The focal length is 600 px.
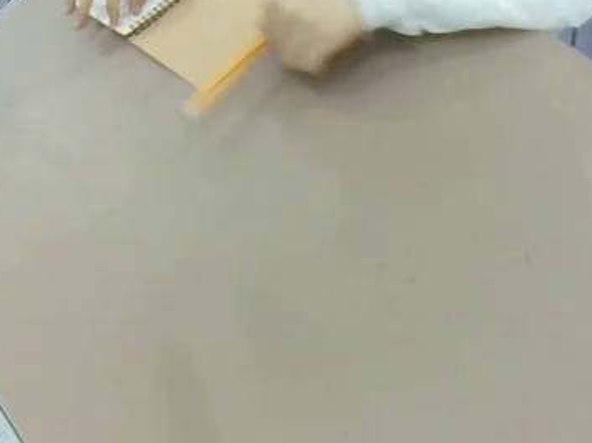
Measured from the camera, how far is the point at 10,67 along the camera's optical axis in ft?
2.215

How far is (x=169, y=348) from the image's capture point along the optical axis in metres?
0.467

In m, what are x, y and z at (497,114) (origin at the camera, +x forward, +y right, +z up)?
(0.500, 0.172, 0.096)

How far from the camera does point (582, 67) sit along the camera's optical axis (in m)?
0.506

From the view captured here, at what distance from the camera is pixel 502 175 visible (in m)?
0.473

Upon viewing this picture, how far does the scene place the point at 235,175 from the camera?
524 millimetres

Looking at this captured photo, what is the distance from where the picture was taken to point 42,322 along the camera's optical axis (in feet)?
1.655

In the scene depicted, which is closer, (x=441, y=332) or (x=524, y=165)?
(x=441, y=332)

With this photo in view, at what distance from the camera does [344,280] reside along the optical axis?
461 mm

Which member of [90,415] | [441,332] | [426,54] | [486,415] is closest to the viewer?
[486,415]

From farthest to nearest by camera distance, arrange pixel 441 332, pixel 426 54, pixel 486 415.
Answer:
pixel 426 54
pixel 441 332
pixel 486 415

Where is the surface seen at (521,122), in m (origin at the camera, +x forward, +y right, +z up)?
(0.492, 0.190, 0.089)

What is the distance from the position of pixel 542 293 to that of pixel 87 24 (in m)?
0.556

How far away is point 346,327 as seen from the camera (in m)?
0.444

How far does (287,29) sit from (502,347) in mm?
313

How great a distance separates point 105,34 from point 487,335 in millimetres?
521

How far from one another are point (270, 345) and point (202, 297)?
0.235 feet

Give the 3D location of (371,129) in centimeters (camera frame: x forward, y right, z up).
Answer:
(51.8, 6.4, 8.0)

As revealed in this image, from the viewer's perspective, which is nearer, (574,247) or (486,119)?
(574,247)

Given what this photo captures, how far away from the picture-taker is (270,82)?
564 mm

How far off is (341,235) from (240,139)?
5.34 inches

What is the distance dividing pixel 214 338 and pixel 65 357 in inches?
5.39

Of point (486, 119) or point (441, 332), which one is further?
point (486, 119)
